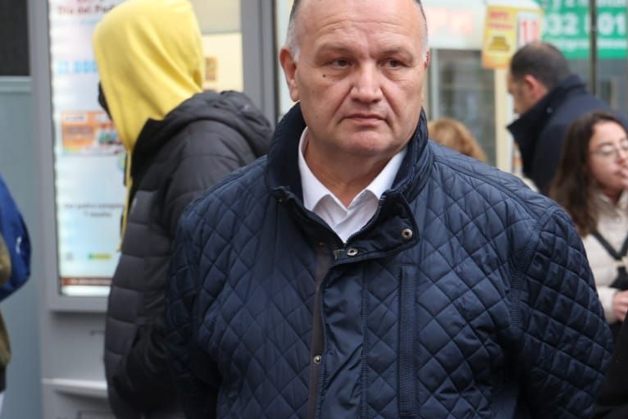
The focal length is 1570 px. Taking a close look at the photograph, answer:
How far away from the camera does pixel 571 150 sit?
5.46m

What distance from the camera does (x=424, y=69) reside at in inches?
108

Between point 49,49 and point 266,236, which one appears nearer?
point 266,236

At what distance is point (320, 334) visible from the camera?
260 centimetres

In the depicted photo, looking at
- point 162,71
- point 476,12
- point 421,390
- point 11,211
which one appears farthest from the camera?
point 476,12

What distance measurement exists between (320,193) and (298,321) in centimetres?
24

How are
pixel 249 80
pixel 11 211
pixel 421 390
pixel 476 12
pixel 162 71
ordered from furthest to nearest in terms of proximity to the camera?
pixel 476 12 → pixel 249 80 → pixel 11 211 → pixel 162 71 → pixel 421 390

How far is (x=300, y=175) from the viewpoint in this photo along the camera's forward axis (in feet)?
9.04

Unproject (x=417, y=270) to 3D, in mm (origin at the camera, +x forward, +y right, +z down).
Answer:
(2612, 173, 103)

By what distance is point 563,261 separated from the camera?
8.93 feet

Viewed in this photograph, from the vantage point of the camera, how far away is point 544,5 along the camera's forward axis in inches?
307

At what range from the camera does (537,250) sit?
2688 millimetres

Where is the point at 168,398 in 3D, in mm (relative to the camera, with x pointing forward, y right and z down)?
(3861, -354, 463)

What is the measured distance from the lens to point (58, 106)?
658 centimetres

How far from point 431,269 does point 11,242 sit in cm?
277

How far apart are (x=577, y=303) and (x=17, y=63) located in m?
11.3

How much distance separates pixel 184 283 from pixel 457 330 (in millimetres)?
644

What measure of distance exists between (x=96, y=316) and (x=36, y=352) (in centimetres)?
88

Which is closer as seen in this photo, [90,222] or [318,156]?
[318,156]

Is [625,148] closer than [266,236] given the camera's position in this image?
No

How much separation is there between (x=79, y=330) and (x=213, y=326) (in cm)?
391

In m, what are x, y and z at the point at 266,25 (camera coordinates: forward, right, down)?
(6.08, -0.18, -0.71)

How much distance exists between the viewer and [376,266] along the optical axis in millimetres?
2621
